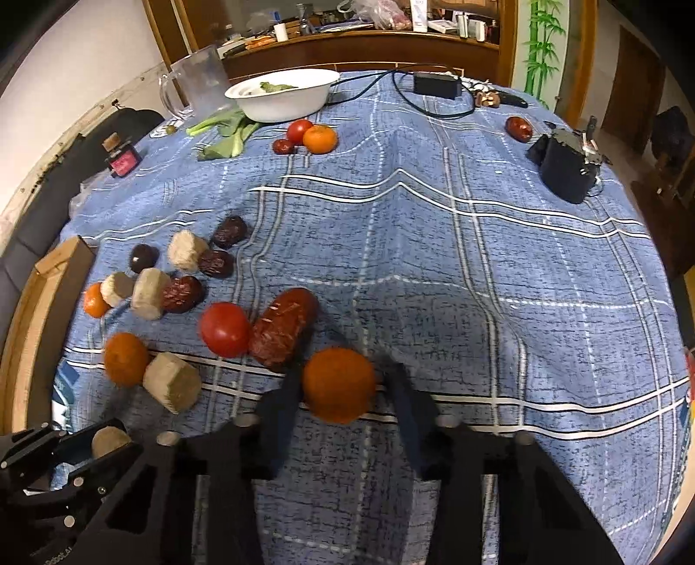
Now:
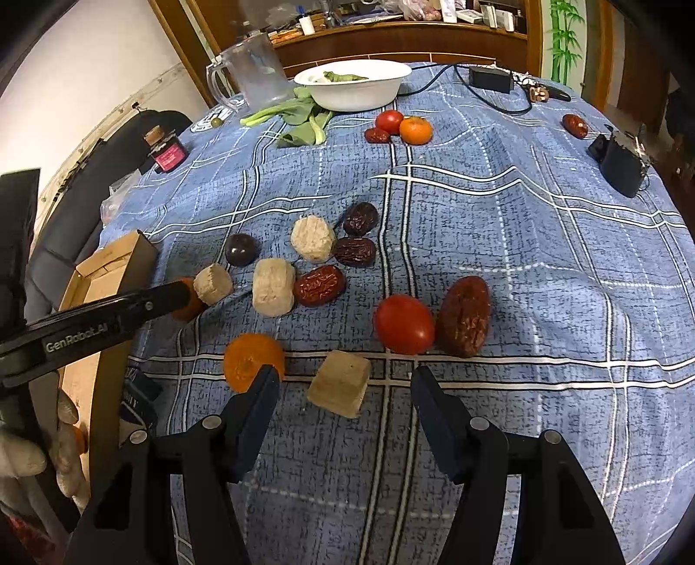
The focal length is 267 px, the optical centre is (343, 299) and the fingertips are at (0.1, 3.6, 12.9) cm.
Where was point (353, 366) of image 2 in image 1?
[169, 367]
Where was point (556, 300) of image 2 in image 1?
[412, 320]
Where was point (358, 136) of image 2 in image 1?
[269, 147]
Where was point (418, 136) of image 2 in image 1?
[318, 144]
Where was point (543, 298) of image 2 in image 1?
[393, 317]
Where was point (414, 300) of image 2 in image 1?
[240, 311]
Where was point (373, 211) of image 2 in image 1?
[240, 224]
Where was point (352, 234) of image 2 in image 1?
[219, 247]
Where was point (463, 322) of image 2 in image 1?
[265, 336]
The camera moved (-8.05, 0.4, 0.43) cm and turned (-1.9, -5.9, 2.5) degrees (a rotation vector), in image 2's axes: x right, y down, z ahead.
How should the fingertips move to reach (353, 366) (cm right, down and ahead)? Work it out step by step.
Same point in image 1: (169, 367)
Lens distortion: too large to triangulate
Estimated depth: about 12.0 cm
Right of the camera = (x - centre x) * depth / focal length = (353 - 343) * 12.0 / 267 = 0.4 cm
Down from the camera = (y - centre y) * depth / focal length = (366 - 299) * 12.0 / 267 = 3.0 cm
Offset = (right, down, depth) - fingertips = (0.4, 3.0, 12.0) - (0.1, 3.6, 12.9) = (0.3, -0.6, -0.9) cm
Would closing now pinch that exact spot? yes
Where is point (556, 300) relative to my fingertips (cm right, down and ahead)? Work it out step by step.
Same point in image 1: (412, 320)
Lens distortion: too large to triangulate
Estimated depth: about 12.3 cm
Right of the camera: about 12.9 cm
Down from the camera: about 0.1 cm
Offset = (right, down, depth) - fingertips = (12.9, 0.1, 12.3) - (0.1, 3.6, 12.9) = (12.8, -3.5, -0.6) cm
Would closing now pinch that exact spot? no
